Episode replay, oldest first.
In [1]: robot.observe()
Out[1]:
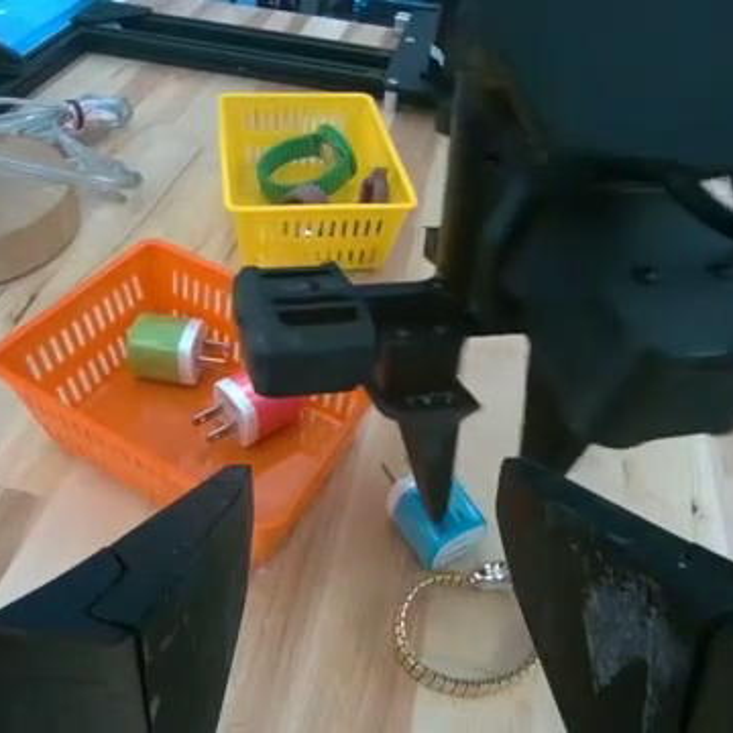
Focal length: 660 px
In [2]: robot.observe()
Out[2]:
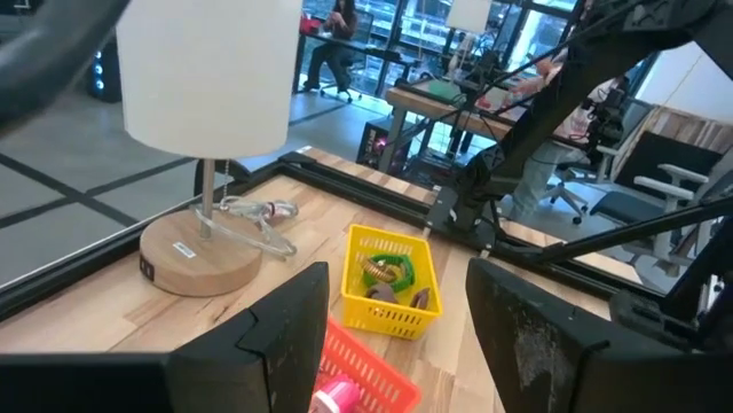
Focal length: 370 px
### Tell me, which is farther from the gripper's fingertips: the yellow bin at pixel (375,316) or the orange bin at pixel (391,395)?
the yellow bin

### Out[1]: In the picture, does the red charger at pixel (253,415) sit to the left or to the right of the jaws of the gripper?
left

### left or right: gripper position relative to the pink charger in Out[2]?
right

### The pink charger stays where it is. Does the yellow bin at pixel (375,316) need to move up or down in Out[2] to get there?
down

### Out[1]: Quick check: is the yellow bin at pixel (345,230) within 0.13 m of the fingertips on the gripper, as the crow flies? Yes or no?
no

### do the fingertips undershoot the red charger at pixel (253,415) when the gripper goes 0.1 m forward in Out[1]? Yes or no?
yes

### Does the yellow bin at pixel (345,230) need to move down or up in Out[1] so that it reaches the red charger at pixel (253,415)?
down

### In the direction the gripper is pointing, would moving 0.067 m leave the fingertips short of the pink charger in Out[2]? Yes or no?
yes

